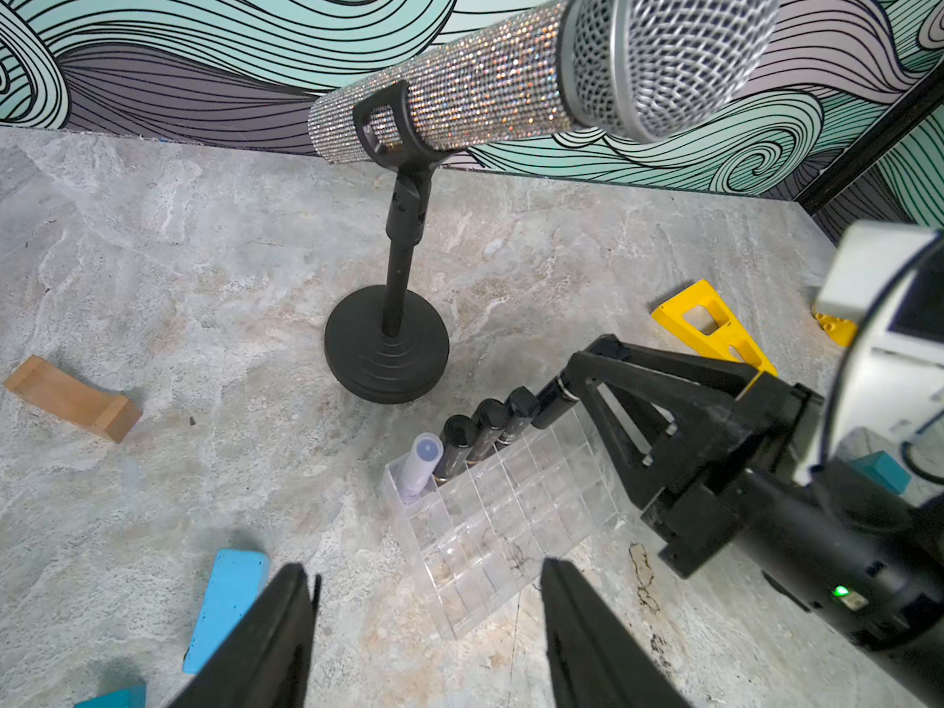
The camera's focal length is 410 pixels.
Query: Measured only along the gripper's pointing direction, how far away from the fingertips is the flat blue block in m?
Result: about 0.084 metres
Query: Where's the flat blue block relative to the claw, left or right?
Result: left
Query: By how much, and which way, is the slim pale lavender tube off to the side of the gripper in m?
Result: left: 0.006 metres
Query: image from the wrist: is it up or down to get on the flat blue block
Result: down
